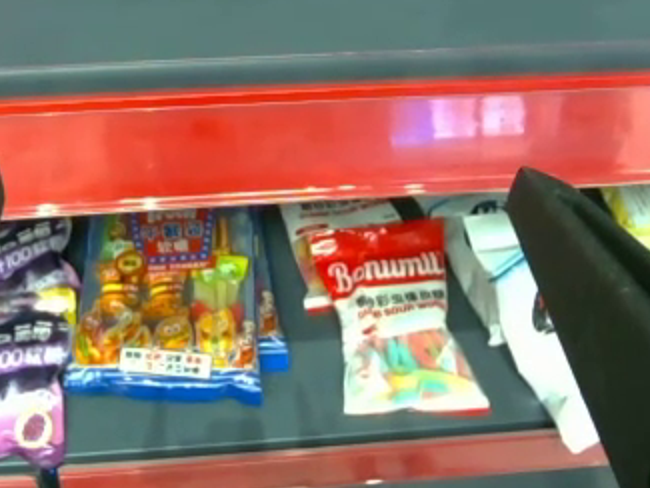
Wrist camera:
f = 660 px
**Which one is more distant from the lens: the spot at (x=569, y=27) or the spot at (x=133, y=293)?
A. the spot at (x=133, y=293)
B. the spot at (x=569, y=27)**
A. the spot at (x=133, y=293)

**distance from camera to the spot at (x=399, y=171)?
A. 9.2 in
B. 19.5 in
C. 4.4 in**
A. 9.2 in

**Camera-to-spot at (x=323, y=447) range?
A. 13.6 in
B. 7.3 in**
A. 13.6 in

